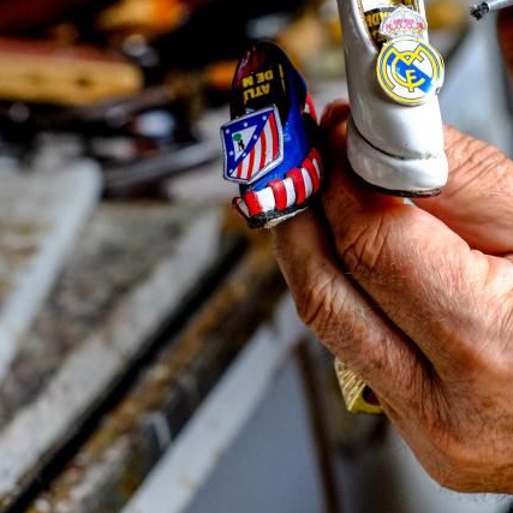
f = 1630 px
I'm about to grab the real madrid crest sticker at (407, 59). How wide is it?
About 1.5cm

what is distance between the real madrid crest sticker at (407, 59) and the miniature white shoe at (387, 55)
About 0.5cm

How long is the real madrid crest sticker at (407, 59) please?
About 2.3cm

